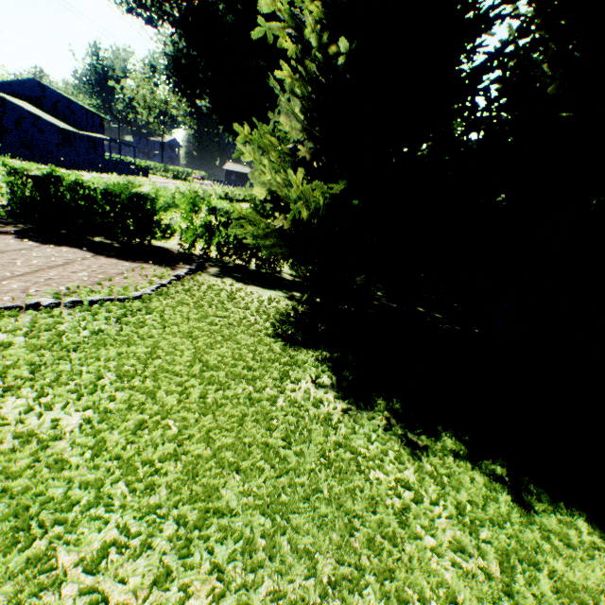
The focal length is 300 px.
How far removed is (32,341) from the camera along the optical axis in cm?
390

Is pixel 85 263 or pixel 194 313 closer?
pixel 194 313

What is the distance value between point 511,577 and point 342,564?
137cm

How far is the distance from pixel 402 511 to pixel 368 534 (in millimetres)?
438

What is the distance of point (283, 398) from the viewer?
393 cm

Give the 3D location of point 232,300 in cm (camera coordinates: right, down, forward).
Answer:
(-157, -5, 674)

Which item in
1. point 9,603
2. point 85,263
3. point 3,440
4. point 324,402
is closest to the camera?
point 9,603

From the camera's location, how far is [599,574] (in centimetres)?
248

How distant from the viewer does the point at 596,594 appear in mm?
2336

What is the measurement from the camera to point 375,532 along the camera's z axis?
2482 millimetres

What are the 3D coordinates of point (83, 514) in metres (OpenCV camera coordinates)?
(-1.59, 1.54, 2.20)

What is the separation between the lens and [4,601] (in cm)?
174

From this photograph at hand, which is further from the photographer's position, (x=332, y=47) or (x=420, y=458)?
(x=332, y=47)

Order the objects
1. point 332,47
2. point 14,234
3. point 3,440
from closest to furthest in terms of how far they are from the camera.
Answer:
point 3,440 → point 332,47 → point 14,234

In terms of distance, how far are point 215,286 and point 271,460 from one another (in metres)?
4.92

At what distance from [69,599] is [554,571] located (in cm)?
353

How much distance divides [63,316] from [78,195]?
5820mm

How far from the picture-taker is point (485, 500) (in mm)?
2939

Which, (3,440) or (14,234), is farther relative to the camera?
(14,234)

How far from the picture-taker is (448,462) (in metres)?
3.38

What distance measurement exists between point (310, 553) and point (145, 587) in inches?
43.6

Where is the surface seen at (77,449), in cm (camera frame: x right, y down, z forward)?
(-199, 130, 267)

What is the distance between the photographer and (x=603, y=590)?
2.40m
